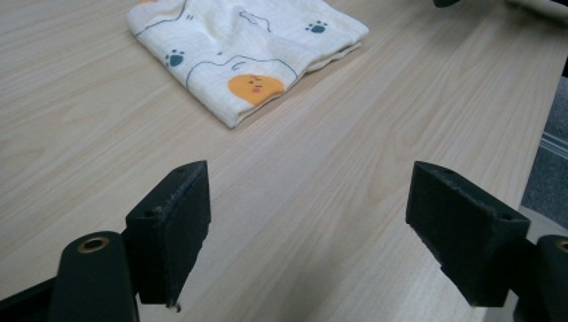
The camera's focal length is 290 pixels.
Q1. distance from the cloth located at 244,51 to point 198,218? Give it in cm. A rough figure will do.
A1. Roughly 16 centimetres

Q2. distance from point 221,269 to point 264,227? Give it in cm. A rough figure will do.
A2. Roughly 3 centimetres

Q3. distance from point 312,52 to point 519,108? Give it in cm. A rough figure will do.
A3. Roughly 16 centimetres

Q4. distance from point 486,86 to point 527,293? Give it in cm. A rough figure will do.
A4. Roughly 22 centimetres

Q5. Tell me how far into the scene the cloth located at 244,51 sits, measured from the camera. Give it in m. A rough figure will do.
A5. Roughly 0.22 metres

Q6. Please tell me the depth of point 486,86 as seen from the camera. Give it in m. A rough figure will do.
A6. Roughly 0.23 metres

